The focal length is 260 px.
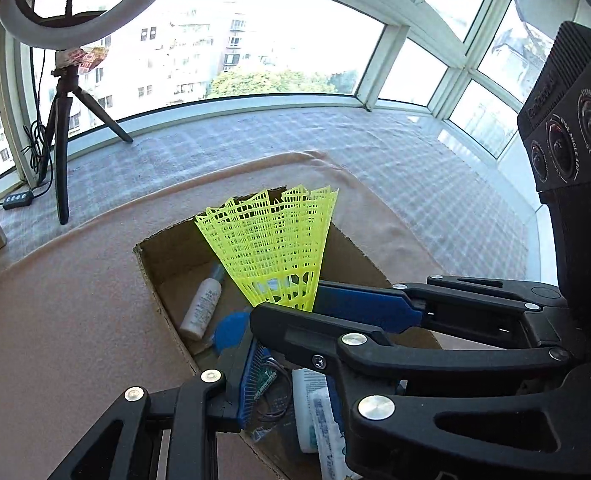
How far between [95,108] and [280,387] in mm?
410

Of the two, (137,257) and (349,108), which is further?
(349,108)

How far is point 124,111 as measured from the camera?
353 mm

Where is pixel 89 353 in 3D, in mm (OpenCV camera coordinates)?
(-184, 98, 160)

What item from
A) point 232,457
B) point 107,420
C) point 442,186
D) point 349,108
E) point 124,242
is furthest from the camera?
point 349,108

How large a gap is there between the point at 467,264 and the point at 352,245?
0.973 ft

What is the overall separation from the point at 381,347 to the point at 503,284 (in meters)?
0.10

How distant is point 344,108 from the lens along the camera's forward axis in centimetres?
69.5

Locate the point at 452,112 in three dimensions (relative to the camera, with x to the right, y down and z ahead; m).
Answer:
(0.882, -0.734, 1.137)

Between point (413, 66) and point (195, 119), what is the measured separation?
0.91 meters

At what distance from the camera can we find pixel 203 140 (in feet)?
1.31

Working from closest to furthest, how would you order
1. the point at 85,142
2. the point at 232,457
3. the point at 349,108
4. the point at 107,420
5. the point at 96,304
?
the point at 107,420 < the point at 232,457 < the point at 96,304 < the point at 85,142 < the point at 349,108

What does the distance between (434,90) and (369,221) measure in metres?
1.23

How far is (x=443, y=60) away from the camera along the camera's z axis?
0.87m

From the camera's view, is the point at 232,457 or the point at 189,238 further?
the point at 189,238

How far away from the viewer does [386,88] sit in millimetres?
830

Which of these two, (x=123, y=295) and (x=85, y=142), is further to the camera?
(x=85, y=142)

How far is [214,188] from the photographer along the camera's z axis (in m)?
0.33

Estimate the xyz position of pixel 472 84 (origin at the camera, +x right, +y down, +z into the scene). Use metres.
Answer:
(0.955, -0.864, 0.969)

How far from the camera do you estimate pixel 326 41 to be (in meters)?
0.52

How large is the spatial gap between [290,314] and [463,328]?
7.7cm

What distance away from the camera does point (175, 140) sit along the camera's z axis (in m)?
0.39

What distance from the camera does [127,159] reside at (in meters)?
0.33
